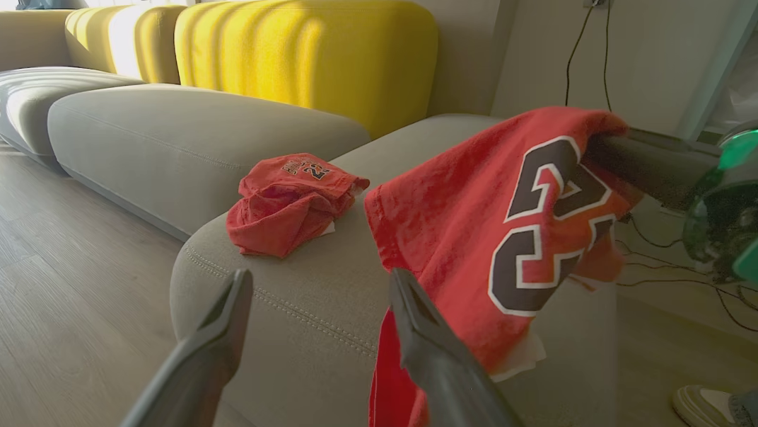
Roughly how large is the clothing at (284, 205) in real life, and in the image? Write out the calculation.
True size ≈ 16.6 cm
Opposite edges: (241, 252), (325, 161)
Apparent size = √((325 − 241)² + (252 − 161)²) = 124 px
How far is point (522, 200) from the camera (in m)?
0.18
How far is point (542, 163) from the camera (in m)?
0.17
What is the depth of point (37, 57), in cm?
206.6
